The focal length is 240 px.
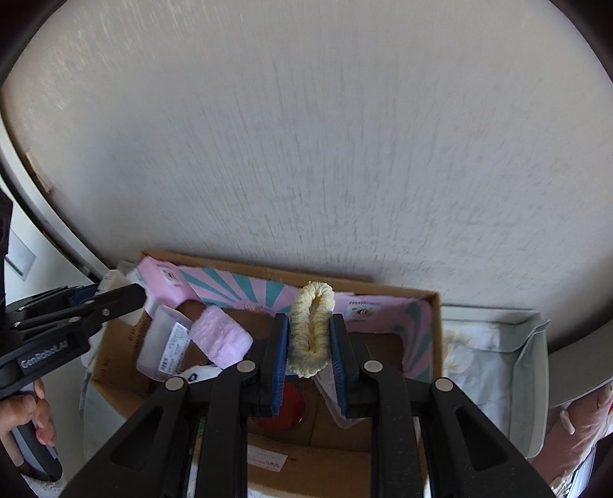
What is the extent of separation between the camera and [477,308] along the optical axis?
0.23 meters

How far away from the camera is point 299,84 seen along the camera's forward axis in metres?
0.10

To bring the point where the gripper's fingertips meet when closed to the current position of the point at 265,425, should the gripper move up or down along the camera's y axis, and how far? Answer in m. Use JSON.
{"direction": "down", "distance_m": 0.107}

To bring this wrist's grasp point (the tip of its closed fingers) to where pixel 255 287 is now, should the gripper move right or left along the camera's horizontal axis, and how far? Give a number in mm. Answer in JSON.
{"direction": "left", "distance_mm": 50}

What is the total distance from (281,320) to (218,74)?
0.447 ft

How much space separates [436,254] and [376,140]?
0.11 metres

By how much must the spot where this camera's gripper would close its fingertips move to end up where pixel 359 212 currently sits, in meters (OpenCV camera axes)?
(0.036, -0.071, 0.032)

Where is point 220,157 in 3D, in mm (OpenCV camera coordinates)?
(-57, -70, 140)

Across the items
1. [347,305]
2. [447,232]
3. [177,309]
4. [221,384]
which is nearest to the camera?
[221,384]

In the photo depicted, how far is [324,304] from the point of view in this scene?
13.2 cm

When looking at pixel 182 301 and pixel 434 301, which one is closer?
pixel 434 301

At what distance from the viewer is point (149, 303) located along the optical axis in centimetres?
24.2

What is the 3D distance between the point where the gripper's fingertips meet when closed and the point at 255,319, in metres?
0.15

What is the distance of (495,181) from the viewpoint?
0.11 m

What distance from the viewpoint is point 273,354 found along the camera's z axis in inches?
3.29

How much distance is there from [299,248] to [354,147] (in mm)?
106

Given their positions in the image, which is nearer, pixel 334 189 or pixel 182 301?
pixel 334 189

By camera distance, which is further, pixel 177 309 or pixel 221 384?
pixel 177 309

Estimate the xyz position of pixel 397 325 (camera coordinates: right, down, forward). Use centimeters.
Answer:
(9.2, 6.5, 21.8)

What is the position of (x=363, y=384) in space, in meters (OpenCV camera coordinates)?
(0.020, 0.043, 0.072)

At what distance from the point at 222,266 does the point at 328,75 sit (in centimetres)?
17.7

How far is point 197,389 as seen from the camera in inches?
2.66

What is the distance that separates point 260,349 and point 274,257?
138 mm

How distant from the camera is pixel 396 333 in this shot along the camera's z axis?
23.2cm

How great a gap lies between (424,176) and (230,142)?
0.402 feet

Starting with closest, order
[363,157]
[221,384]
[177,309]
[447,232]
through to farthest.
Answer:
[221,384], [363,157], [447,232], [177,309]

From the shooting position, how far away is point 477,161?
10.4 cm
